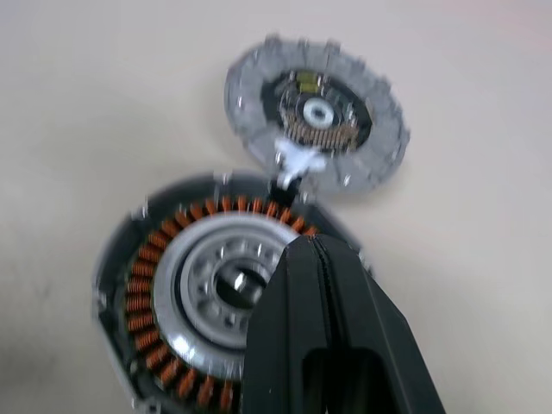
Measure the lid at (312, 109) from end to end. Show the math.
Real span ≈ 9.3 cm
Endpoints: (255, 45), (378, 183)
Span in pixels = sqrt((378 - 255)^2 + (183 - 45)^2) = 185 px
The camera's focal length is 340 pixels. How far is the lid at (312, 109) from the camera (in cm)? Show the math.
Distance = focal length * real span / span in pixels = 340 * 9.3 / 185 = 17.1 cm
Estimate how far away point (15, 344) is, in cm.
11.3
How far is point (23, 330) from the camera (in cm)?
11.6
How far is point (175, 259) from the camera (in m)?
0.119
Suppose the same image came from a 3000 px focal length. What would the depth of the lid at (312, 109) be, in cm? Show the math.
Distance = focal length * real span / span in pixels = 3000 * 9.3 / 185 = 150.8 cm
